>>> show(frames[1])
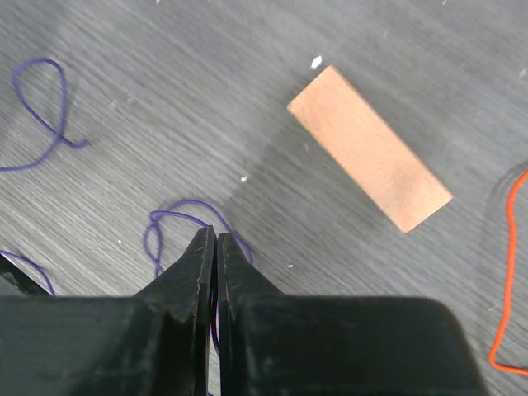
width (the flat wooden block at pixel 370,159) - 2.5 centimeters
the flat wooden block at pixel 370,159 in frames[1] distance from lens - 14.9 centimeters
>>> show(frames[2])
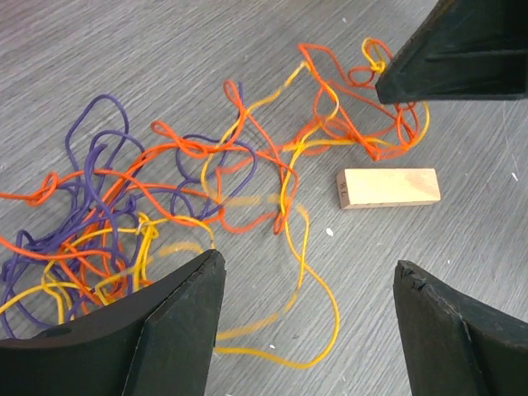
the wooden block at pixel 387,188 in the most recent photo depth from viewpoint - 26.8 centimeters
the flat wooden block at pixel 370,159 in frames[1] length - 7.4 centimeters
